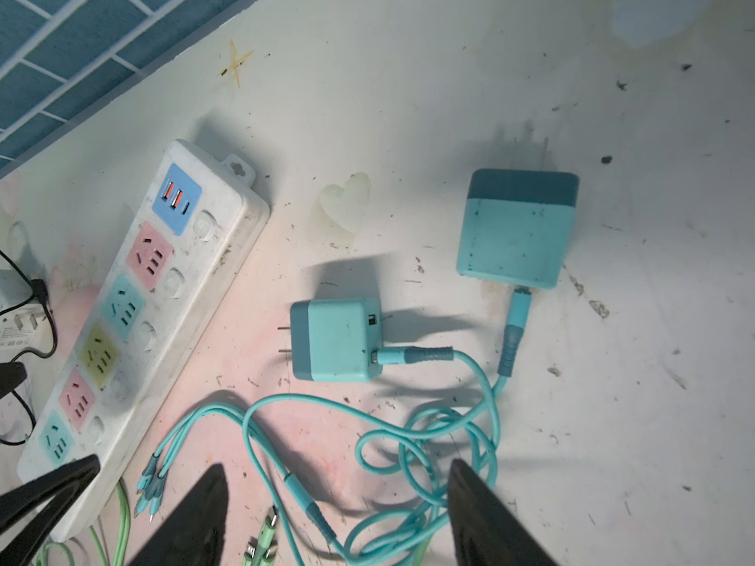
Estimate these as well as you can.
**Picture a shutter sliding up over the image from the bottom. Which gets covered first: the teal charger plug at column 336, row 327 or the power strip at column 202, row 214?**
the teal charger plug

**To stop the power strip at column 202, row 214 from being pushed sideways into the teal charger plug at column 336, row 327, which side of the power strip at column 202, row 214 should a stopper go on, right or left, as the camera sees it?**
right

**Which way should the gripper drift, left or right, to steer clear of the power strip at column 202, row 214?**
right

